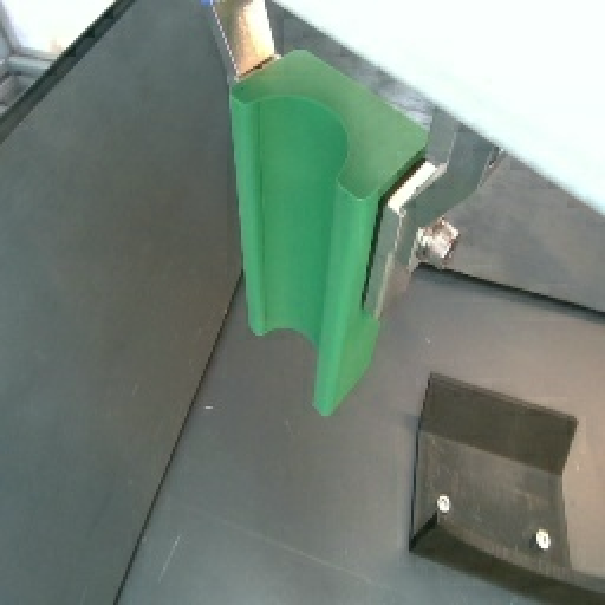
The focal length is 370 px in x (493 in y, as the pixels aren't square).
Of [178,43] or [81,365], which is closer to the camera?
[81,365]

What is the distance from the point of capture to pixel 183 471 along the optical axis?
0.323m

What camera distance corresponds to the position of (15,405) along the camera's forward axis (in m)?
0.248

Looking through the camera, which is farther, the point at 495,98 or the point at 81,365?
the point at 81,365

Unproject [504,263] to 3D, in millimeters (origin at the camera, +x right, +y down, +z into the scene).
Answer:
(224, -33, 395)

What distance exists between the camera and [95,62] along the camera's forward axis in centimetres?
32.6

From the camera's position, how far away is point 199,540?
0.298m

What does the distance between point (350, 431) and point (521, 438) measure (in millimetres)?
144

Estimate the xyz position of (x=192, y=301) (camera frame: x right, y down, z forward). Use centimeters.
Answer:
(-10.0, -0.3, 36.1)

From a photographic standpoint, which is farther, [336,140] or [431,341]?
[431,341]

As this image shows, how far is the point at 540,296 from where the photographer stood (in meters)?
0.400

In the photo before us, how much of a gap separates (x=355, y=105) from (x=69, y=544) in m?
0.285

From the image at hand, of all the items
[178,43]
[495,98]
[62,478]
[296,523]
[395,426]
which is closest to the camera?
[495,98]

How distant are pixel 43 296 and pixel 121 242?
0.070 metres

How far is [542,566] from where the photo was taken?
236 millimetres

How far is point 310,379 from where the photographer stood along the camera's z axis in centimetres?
36.2

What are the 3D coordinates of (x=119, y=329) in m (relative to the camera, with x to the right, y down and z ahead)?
(-0.146, 0.015, 0.306)

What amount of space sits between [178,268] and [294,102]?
9.98 inches

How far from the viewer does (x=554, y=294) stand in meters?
0.388

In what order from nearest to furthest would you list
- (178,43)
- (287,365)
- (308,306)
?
1. (308,306)
2. (287,365)
3. (178,43)

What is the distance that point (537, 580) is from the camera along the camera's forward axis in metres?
0.245

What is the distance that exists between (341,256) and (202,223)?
29.3 centimetres

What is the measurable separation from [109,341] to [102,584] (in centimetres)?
13.6
